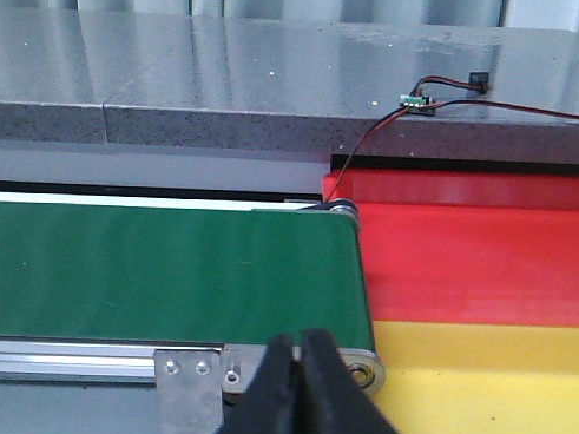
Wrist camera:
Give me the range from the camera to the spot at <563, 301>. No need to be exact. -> 45 cm
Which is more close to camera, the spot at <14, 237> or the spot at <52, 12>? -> the spot at <14, 237>
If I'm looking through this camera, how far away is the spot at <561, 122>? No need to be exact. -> 55 cm
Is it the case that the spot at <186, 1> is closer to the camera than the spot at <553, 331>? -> no
